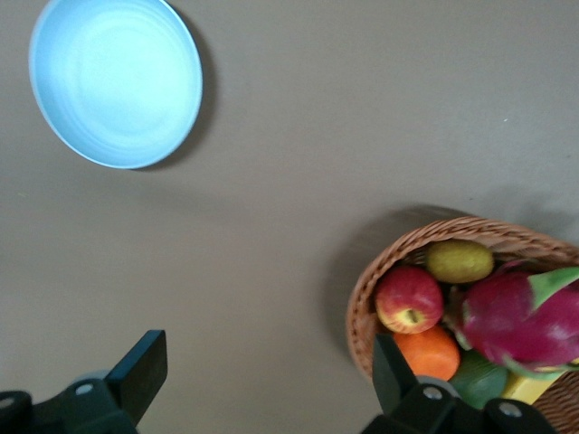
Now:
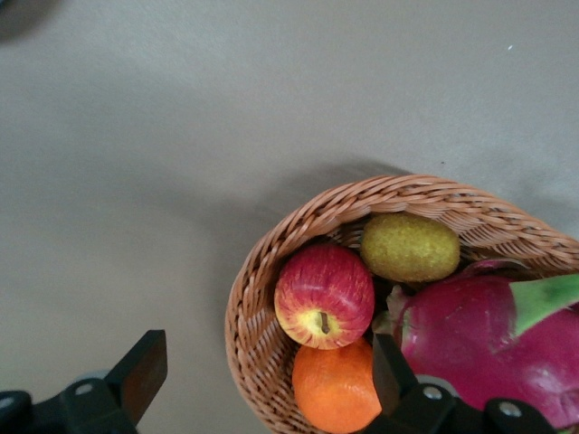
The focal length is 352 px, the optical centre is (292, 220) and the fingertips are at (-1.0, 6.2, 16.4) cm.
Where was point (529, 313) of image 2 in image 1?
[542, 294]
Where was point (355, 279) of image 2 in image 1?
[429, 287]
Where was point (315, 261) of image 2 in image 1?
[402, 279]
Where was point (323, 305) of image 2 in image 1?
[412, 305]
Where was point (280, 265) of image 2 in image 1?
[376, 283]
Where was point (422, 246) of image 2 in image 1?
[468, 261]
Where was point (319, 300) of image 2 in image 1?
[410, 303]
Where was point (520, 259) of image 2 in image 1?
[533, 258]
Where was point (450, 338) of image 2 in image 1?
[495, 315]
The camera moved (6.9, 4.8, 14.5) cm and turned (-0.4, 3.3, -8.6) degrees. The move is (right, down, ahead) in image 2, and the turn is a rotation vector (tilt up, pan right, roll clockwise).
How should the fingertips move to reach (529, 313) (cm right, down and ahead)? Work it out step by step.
In image 1: (542, 294)
Lens distortion: small
With the camera's turn undone = (542, 294) rotated by (0.4, -3.3, 8.6) degrees = (499, 322)
Disparity in x = 499 − 529 = -30 px
Pixels from centre = 499 − 292 = 207 px
Depth = (focal length × move right − pixels from centre × move ahead) ÷ disparity = (352 × 6.9 − 207 × 14.5) ÷ (-30) = (2428.8 − 3001.5) ÷ (-30) = -572.7 ÷ (-30) = 19.1 cm
Right of the camera ≈ 13.1 cm
Down from the camera ≈ 5.1 cm
From the fingertips = (right, down, depth) − fingertips = (13.1, 5.1, 19.1) − (-1.0, 6.2, 16.4) = (14.1, -1.1, 2.7) cm
Between the fingers? no
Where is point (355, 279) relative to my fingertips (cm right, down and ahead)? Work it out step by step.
In image 1: (429, 287)
Lens distortion: small
With the camera's turn undone = (429, 287) rotated by (0.4, -3.3, 8.6) degrees = (395, 301)
Disparity in x = 395 − 355 = 40 px
Pixels from centre = 395 − 292 = 103 px
Depth = (focal length × move right − pixels from centre × move ahead) ÷ disparity = (352 × 6.9 − 103 × 14.5) ÷ 40 = (2428.8 − 1493.5) ÷ 40 = 935.3 ÷ 40 = 23.4 cm
Right of the camera = (x − centre x) × depth ÷ focal length = (355 − 292) × 23.4 ÷ 352 = 4.2 cm
Down from the camera = (y − centre y) × depth ÷ focal length = (279 − 220) × 23.4 ÷ 352 = 3.9 cm
From the fingertips = (right, down, depth) − fingertips = (4.2, 3.9, 23.4) − (-1.0, 6.2, 16.4) = (5.2, -2.3, 7.0) cm
Between the fingers? no
